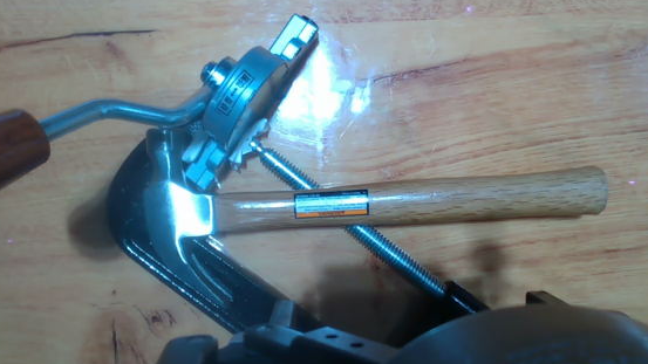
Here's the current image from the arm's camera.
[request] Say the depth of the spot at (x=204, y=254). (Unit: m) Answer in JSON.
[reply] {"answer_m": 0.406}
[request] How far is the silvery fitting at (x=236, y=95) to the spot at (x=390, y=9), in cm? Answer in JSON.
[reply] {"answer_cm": 16.2}
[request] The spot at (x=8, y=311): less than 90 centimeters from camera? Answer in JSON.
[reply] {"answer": true}
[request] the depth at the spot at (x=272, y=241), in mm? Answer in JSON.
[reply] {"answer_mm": 426}
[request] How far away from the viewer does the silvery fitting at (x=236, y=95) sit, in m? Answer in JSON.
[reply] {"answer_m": 0.332}
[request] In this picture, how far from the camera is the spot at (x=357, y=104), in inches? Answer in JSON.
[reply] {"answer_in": 16.6}
